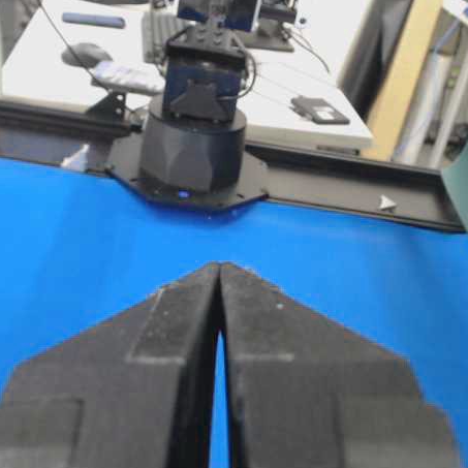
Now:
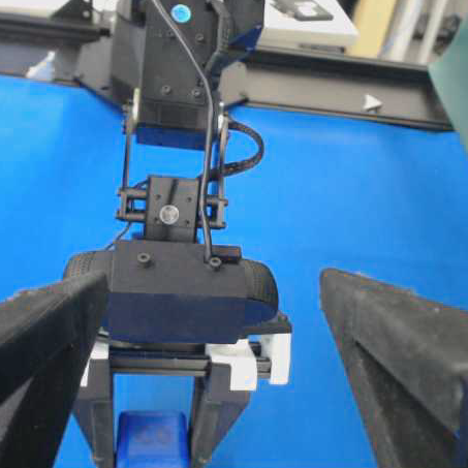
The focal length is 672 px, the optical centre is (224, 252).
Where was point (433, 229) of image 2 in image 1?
[446, 327]
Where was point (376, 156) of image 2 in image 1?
[391, 254]
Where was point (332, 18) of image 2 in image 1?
[348, 122]
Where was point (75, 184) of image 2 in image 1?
[102, 269]
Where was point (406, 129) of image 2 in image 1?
[420, 229]
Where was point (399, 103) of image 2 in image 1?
[413, 205]
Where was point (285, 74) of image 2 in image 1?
[304, 173]
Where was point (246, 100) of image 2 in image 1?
[266, 196]
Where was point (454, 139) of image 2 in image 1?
[466, 241]
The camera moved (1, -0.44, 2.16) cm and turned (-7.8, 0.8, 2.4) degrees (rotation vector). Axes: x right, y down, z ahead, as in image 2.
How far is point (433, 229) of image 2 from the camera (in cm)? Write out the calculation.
Match in image 1: (446, 327)
Lens distortion: small
Without the rotation = (446, 327) rotated by (7.8, -0.8, -2.4) degrees = (436, 226)
Disparity in x = 436 - 433 = 3 px, too small to triangulate
Depth by eye ≈ 65.6 cm
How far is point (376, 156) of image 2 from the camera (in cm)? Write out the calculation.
Match in image 1: (391, 254)
Lens distortion: small
Without the rotation = (391, 254) rotated by (7.8, -0.8, -2.4) degrees = (381, 155)
Disparity in x = 381 - 376 = 5 px, too small to triangulate
Depth by eye ≈ 73.7 cm
